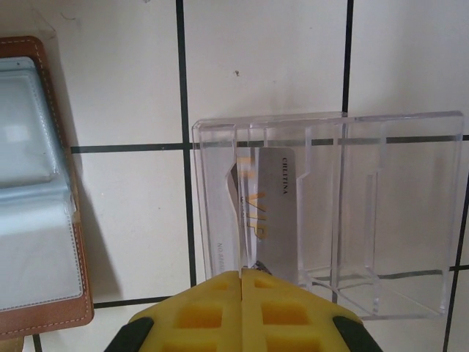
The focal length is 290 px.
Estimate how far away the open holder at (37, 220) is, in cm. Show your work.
Actual size ≈ 14.7 cm
Edge pixels: (47, 59), (47, 331)
Size in the image = 331 − 59 = 272 px
Distance = focal length × actual size ÷ size in the image = 290 × 14.7 ÷ 272 = 15.7 cm
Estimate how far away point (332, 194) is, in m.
0.19
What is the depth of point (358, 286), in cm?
21.0
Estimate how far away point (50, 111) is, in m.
0.15
